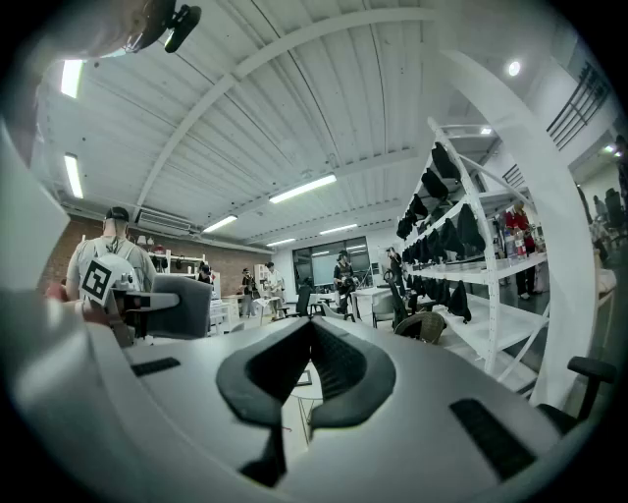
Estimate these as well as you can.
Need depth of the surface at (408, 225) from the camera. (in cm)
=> 174.5 centimeters
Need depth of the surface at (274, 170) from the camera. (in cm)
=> 226.7 centimeters
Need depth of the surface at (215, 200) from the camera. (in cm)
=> 277.4 centimeters
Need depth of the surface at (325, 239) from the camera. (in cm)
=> 501.6 centimeters
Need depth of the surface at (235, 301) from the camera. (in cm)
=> 434.9 centimeters
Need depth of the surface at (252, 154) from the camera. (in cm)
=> 186.8 centimeters
